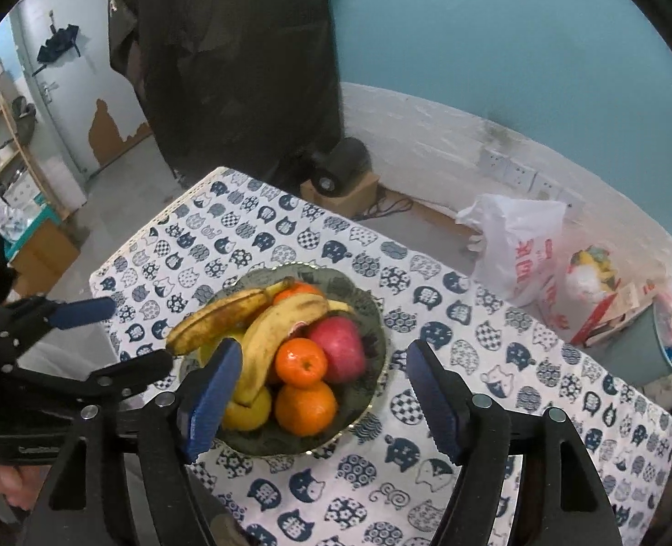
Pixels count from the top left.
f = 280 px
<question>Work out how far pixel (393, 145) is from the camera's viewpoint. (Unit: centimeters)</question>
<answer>Roughly 86.2 centimeters</answer>
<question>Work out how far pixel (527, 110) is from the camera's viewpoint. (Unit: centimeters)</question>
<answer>Roughly 49.7 centimeters</answer>
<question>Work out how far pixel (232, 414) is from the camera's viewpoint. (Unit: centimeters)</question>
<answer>Roughly 22.6 centimeters</answer>
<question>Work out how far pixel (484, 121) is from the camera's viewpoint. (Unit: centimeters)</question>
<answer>Roughly 60.4 centimeters</answer>
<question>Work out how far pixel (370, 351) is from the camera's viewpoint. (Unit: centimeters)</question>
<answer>Roughly 28.6 centimeters</answer>
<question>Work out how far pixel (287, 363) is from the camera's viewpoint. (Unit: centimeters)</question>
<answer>Roughly 23.5 centimeters</answer>
